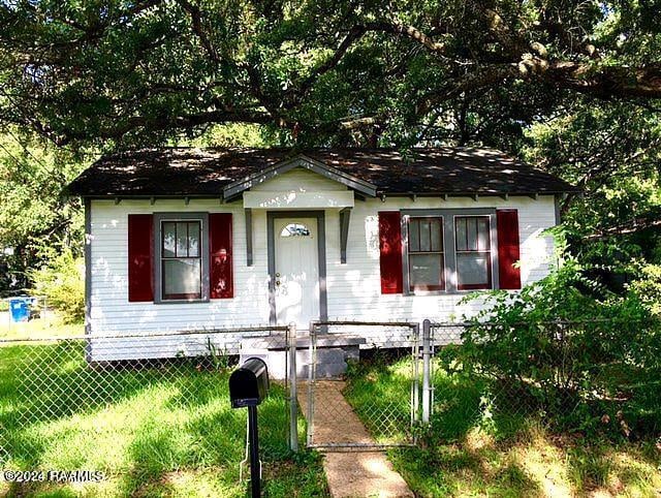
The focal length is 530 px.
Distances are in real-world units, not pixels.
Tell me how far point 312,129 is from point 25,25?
16.5 ft

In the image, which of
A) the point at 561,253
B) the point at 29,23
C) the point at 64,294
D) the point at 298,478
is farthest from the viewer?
the point at 64,294

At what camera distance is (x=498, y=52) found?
9641 millimetres

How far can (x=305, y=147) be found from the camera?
11289 mm

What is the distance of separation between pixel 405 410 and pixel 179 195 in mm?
5561

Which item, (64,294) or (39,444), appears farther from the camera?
(64,294)

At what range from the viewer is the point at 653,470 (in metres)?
4.64

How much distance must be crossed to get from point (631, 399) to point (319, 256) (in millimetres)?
5935

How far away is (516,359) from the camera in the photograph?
16.4ft

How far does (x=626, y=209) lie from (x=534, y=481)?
21.0 ft

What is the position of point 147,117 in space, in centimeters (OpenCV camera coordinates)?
(-374, -269, 1077)

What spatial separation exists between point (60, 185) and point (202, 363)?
54.8 feet

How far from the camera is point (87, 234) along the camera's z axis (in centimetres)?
938

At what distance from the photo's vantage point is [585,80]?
805cm

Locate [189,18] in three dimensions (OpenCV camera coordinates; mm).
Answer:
(-2408, -3942, 9008)

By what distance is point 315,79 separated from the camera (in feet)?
33.7

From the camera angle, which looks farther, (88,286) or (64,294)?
(64,294)

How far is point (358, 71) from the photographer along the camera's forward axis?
1051 centimetres

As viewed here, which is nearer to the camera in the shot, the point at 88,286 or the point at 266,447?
the point at 266,447

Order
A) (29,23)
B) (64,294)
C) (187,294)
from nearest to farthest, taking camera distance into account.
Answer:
1. (29,23)
2. (187,294)
3. (64,294)

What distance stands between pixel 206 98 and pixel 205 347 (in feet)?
16.3

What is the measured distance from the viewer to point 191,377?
8.13 meters

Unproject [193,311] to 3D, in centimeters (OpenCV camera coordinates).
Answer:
(-248, 113, 957)
